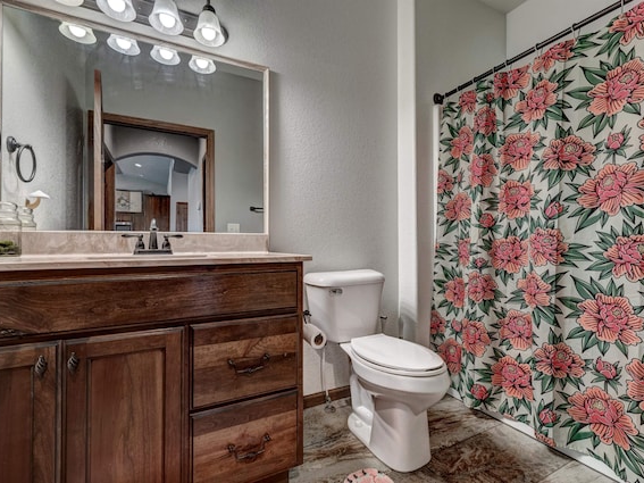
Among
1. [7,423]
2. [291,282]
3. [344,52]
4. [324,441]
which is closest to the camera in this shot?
[7,423]

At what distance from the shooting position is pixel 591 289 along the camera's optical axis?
4.49ft

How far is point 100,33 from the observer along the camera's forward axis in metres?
1.38

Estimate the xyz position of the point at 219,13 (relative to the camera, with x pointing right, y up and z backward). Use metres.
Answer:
(-0.52, 1.17, -1.61)

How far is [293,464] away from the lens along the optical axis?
1.23m

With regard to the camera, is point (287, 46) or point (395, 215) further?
point (395, 215)

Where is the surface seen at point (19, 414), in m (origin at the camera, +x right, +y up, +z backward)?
(-0.81, -0.46, -0.83)

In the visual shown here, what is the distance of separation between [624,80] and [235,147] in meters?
1.69

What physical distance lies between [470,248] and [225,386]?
148 centimetres

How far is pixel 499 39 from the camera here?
99.3 inches

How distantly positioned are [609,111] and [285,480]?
1.98 meters

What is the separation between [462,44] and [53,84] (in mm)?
2482

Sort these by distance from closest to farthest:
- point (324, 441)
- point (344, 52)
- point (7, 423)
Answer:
point (7, 423) → point (324, 441) → point (344, 52)

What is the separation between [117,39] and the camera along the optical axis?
142 centimetres

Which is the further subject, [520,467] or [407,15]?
[407,15]

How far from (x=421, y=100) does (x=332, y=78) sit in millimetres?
630

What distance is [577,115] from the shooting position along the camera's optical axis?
145 centimetres

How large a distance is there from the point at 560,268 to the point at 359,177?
114 cm

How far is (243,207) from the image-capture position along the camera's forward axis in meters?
1.67

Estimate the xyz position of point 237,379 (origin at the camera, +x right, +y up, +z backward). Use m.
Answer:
(-0.30, -0.49, -1.12)

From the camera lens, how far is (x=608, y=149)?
134cm

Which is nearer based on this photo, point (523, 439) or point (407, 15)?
point (523, 439)

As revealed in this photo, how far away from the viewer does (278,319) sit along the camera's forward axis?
122 centimetres
